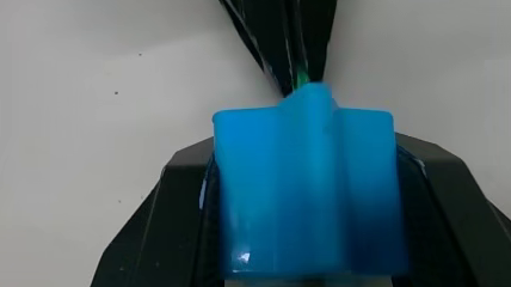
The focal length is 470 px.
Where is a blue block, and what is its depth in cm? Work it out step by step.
Location: (306, 207)
Edge pixels: (302, 86), (316, 276)
Apparent span = sqrt((316 - 302)^2 + (276 - 86)^2) = 191 px
Actual span ≈ 3.0 cm
Depth = focal length * actual span / apparent span = 470 * 3.0 / 191 = 7.4 cm
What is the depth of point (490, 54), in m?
0.109
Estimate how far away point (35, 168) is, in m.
0.105
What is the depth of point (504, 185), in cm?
9.6
